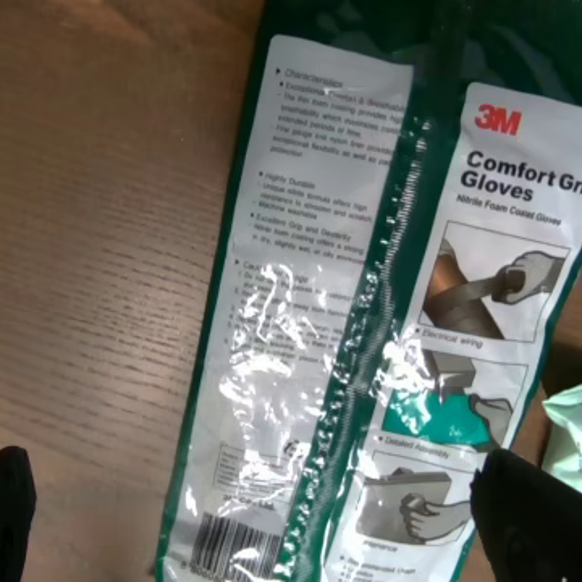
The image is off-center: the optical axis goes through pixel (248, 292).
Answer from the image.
How would the fingertips need to move, in cm along the camera axes x right, y down, z forward, to reach the package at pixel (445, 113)? Give x, y, z.
Answer:
(6.7, -9.4, 8.2)
Could you estimate how far the barcode is from the gripper's fingertips in each direction? Please give signed x, y, z in cm, where the axes are x right, y down, z forward.
Answer:
(-0.5, 7.9, 13.3)
